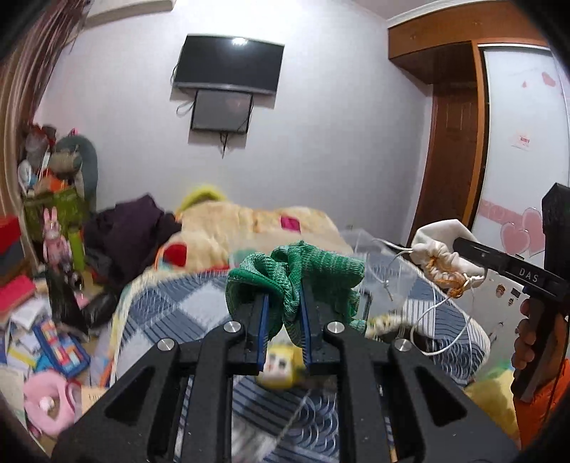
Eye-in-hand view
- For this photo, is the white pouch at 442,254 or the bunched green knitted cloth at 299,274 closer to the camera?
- The bunched green knitted cloth is closest.
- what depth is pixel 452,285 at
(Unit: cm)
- Its depth is about 15.3 cm.
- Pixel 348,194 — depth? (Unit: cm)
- Roughly 191.0 cm from the viewpoint.
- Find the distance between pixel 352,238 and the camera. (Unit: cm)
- 41.9 cm.
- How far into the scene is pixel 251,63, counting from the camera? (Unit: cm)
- It's about 120.0 cm away.
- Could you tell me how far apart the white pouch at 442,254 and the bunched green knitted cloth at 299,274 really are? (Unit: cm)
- It's about 15.0 cm.
